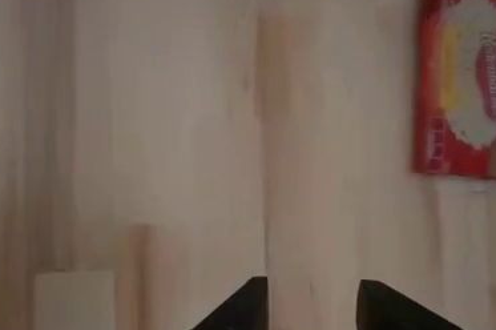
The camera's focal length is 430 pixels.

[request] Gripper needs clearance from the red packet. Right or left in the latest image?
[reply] left
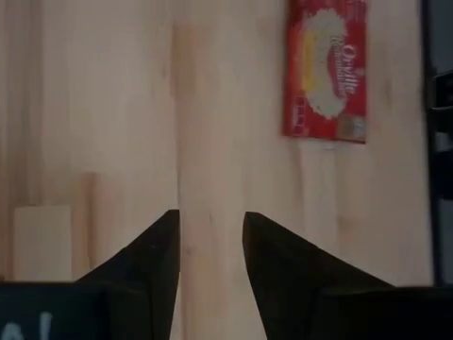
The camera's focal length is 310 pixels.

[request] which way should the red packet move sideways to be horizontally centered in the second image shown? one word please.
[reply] left
